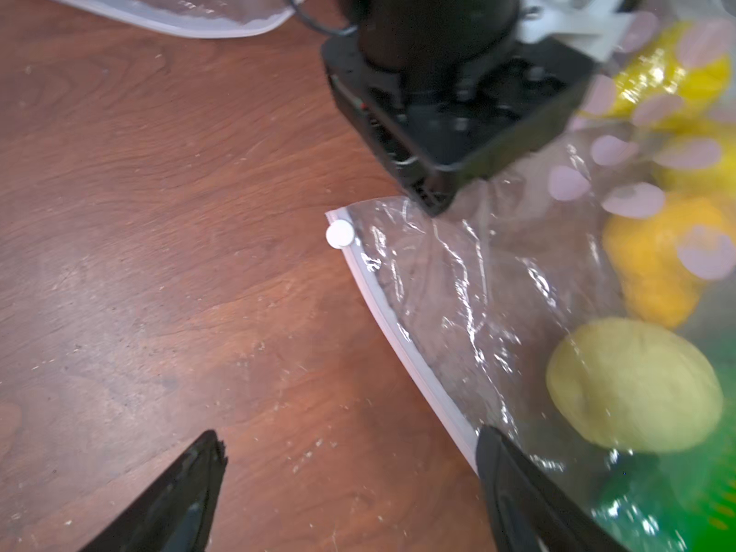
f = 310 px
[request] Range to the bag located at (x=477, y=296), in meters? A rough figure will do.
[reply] 0.21 m.
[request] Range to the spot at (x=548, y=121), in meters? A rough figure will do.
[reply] 0.11 m.
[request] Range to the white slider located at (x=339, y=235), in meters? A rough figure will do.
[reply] 0.20 m.
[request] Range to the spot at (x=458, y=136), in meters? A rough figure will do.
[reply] 0.11 m.
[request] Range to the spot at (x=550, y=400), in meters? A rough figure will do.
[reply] 0.22 m.
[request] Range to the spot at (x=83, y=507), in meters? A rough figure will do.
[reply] 0.15 m.
